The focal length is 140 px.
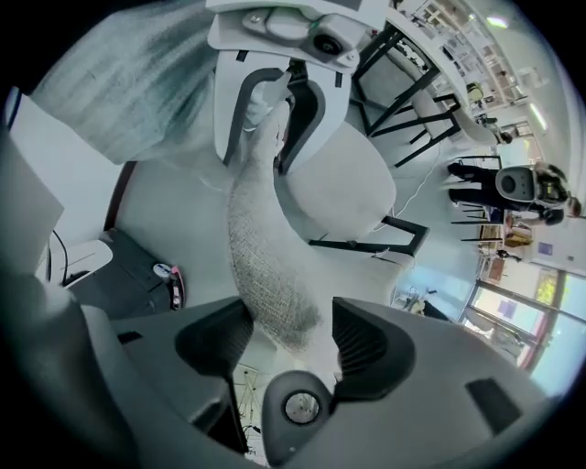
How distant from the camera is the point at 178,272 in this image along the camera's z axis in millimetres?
754

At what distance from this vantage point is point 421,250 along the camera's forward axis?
128.6cm
